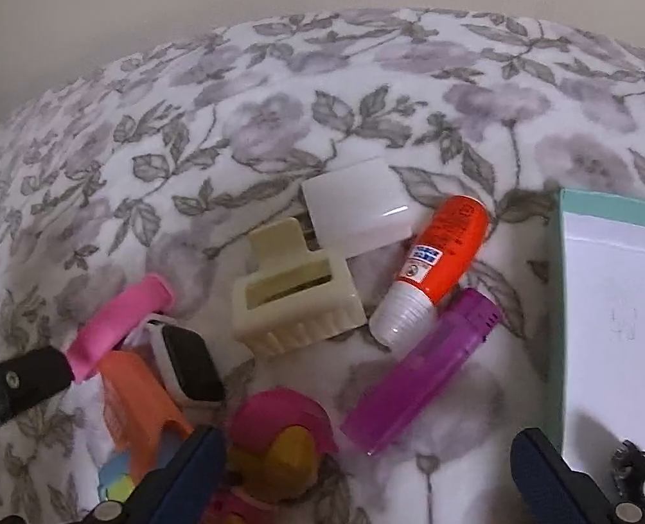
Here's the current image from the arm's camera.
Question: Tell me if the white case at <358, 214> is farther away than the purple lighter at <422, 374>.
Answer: yes

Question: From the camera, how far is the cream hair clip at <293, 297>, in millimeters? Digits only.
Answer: 152

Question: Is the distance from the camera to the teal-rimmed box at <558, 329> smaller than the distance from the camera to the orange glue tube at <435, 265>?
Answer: yes

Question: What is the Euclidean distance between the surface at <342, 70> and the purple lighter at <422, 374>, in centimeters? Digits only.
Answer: 23.6

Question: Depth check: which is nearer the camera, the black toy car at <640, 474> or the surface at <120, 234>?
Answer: black toy car at <640, 474>

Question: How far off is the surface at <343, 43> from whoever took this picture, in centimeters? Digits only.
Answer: 30.7

